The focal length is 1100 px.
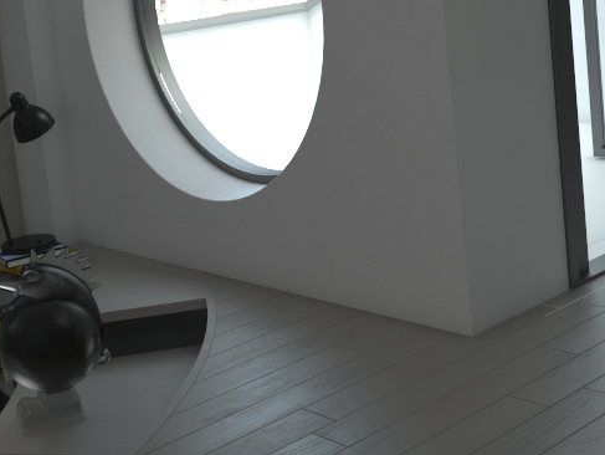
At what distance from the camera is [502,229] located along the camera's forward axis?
3507 millimetres

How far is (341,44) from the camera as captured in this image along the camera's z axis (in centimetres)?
354

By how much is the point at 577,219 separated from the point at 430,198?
0.67 m

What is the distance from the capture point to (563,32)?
12.0 ft

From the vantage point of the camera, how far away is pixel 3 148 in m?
5.04

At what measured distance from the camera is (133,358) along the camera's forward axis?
4.05 meters

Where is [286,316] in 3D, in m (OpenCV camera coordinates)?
(-0.06, 0.30, 3.80)

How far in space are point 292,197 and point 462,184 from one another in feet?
2.49

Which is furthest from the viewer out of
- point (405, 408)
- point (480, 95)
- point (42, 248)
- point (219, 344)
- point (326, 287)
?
point (42, 248)

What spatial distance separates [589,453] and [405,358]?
77cm

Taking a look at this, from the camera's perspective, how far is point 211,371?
3.38m

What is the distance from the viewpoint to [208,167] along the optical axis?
15.1ft

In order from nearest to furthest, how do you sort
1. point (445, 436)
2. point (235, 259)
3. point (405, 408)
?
1. point (445, 436)
2. point (405, 408)
3. point (235, 259)

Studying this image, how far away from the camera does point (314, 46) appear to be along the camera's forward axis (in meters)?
23.3

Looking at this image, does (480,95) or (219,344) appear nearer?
(480,95)

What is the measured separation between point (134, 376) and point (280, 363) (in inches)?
28.4

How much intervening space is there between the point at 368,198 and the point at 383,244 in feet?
0.51

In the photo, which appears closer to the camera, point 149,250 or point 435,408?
point 435,408

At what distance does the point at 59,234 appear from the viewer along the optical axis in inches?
196

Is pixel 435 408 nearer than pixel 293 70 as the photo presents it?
Yes

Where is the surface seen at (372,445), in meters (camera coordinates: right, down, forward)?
(0.17, 0.53, 2.81)

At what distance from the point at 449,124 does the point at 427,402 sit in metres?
0.82

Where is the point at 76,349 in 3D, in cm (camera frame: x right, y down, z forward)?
(-70, 37, 343)
